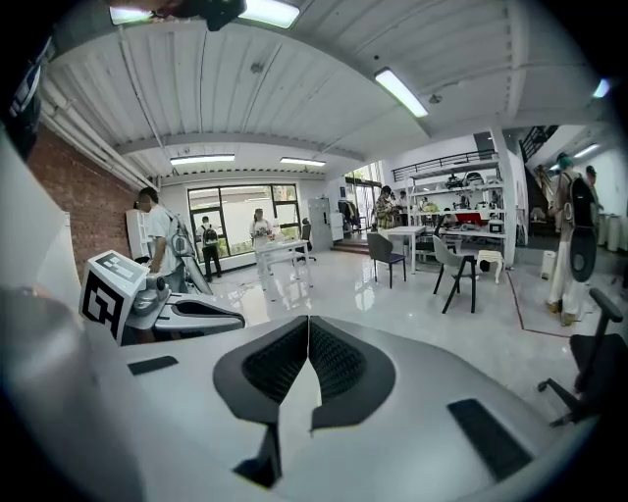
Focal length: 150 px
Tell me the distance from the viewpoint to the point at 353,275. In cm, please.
270.8

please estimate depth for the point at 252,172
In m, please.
3.975

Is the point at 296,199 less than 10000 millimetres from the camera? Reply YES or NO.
YES

